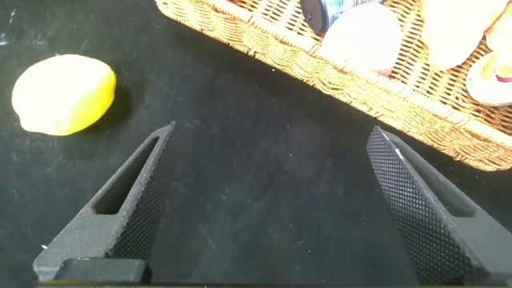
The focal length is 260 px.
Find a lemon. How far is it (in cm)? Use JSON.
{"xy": [65, 87], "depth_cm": 22.6}
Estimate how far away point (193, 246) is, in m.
0.248
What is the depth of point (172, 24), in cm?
28.2
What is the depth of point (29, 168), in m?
0.266
